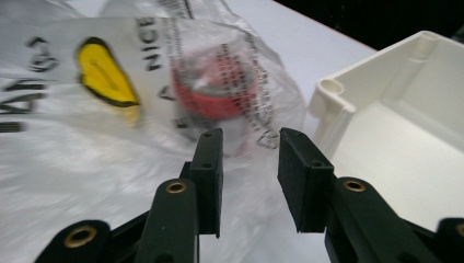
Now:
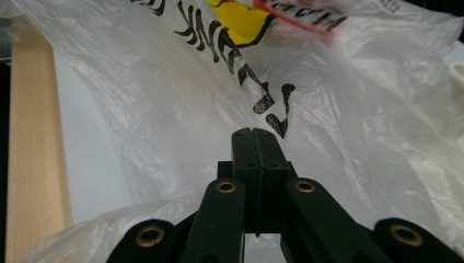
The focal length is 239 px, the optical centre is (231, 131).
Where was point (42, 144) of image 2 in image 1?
out of view
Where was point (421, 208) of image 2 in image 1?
hidden
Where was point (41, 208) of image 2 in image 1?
out of view
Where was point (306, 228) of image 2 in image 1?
on the gripper
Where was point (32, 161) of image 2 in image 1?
out of view
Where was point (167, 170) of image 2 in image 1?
hidden
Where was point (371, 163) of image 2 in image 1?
hidden
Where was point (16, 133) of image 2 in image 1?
out of view
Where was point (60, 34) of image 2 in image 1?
out of view
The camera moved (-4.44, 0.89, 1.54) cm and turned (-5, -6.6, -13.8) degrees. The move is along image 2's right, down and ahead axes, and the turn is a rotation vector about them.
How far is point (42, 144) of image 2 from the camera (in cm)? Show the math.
Same point in image 1: out of view, so can't triangulate
Estimated depth ≈ 16.8 cm
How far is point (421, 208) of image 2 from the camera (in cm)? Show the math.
Same point in image 1: hidden, so can't triangulate
Estimated depth ≈ 16.9 cm
